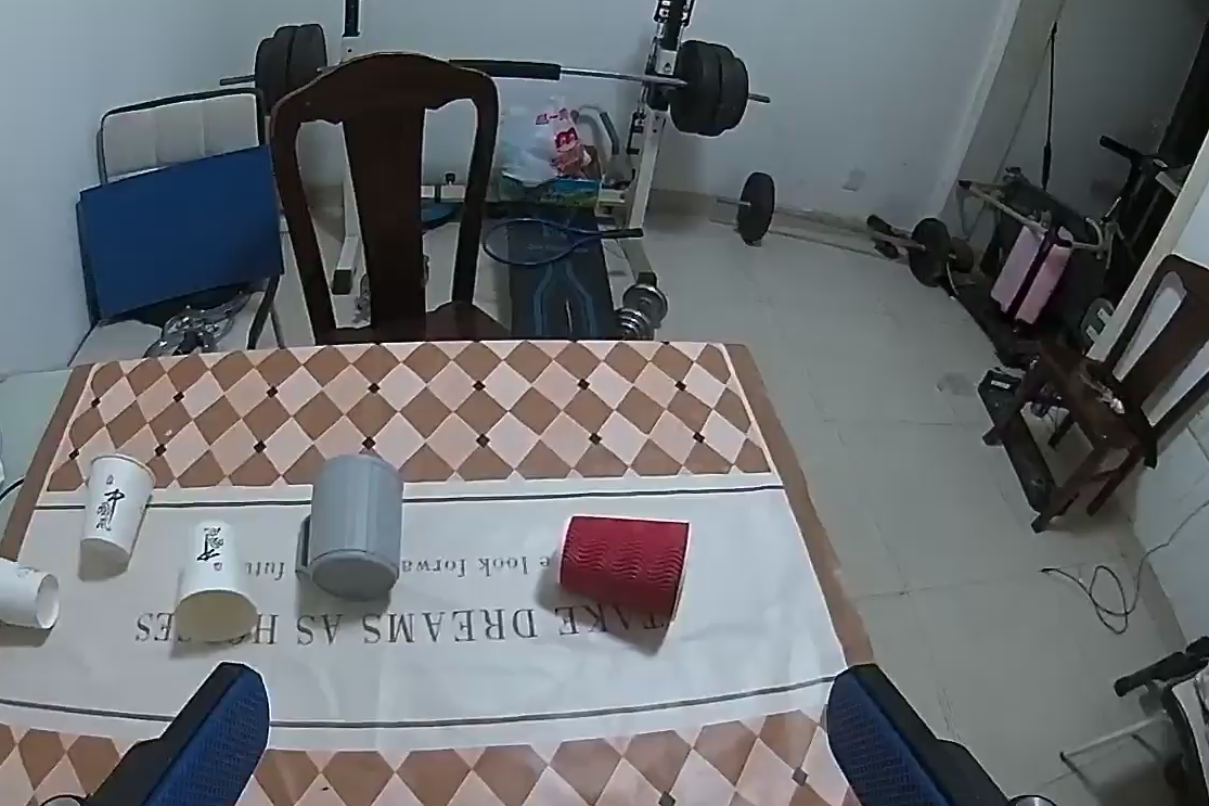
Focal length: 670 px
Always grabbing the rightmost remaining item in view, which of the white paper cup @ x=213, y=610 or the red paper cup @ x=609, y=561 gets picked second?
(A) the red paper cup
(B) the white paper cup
(B)
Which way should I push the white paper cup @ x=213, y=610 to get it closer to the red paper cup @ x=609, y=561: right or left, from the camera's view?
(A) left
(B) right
(B)
